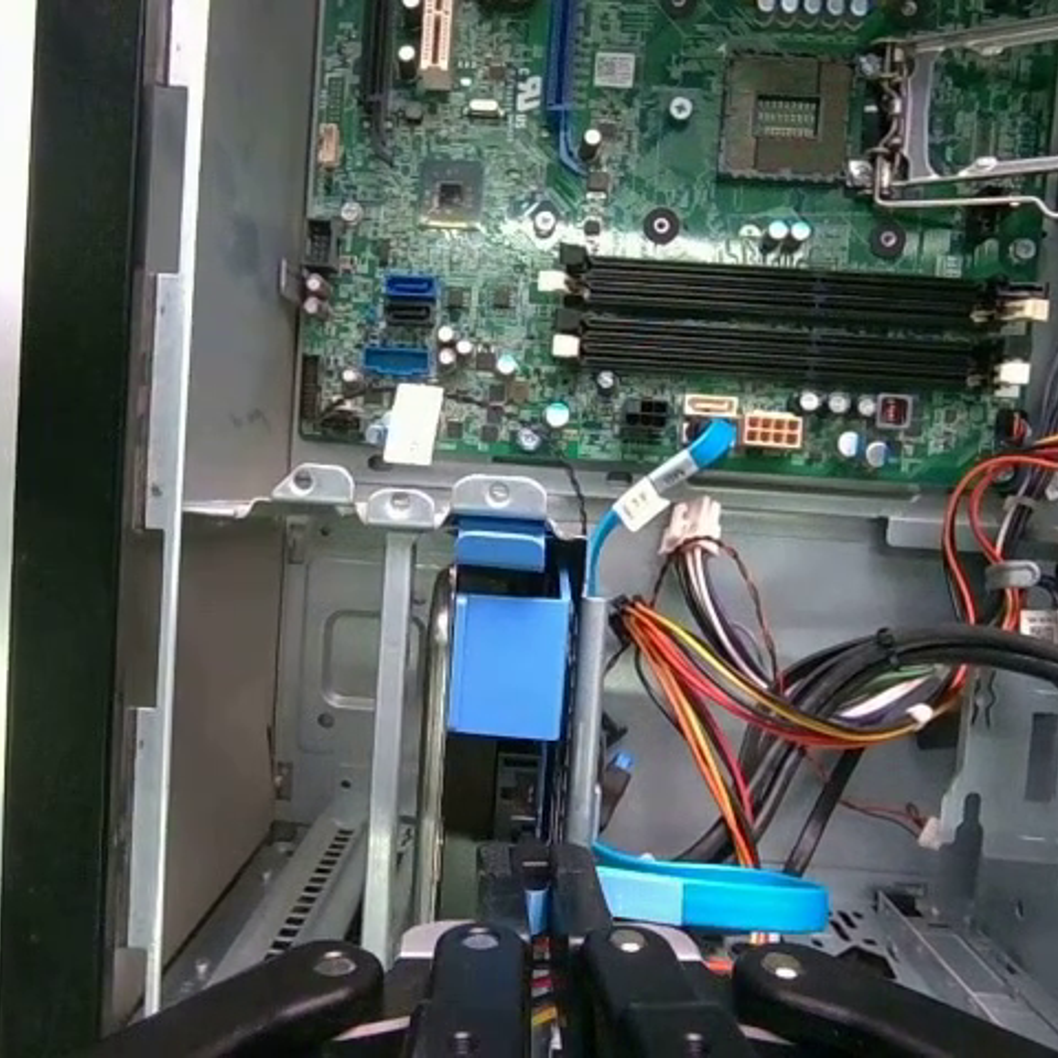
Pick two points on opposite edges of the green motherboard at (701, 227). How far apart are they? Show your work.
Physical span ~ 24.4 cm
Opposite edges: (308, 206), (1037, 245)
Span in pixels = sqrt((1037 - 308)**2 + (245 - 206)**2) = 730 px
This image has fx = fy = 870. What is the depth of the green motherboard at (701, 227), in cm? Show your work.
Depth = focal length * physical span / span in pixels = 870 * 24.4 / 730 = 29.1 cm
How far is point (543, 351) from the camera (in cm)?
29.7
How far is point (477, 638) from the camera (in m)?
0.161
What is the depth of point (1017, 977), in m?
0.269
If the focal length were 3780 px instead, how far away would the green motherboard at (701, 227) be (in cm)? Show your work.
Depth = focal length * physical span / span in pixels = 3780 * 24.4 / 730 = 126.3 cm
